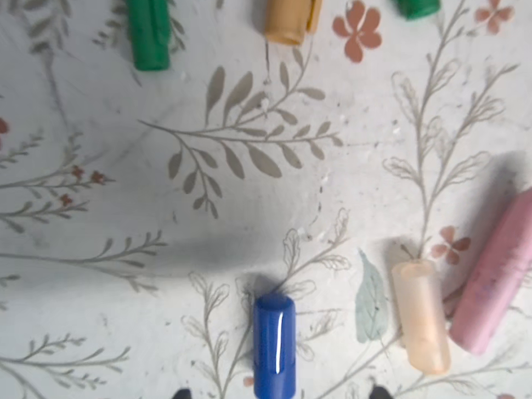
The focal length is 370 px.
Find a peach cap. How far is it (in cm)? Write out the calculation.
Position in the image: (421, 316)
Edges: (398, 321), (443, 314)
Size in pixels = √((443 - 398)² + (321 - 314)²) = 46 px
True size ≈ 1.6 cm
Distance from the camera = focal length × true size / size in pixels = 370 × 1.6 / 46 = 12.9 cm
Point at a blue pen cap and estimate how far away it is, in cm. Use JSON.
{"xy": [274, 348], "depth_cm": 12.8}
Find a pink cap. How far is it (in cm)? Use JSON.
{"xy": [503, 268], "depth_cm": 12.4}
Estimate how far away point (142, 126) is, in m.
0.125
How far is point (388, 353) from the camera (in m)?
0.146
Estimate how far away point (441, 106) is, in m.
0.128
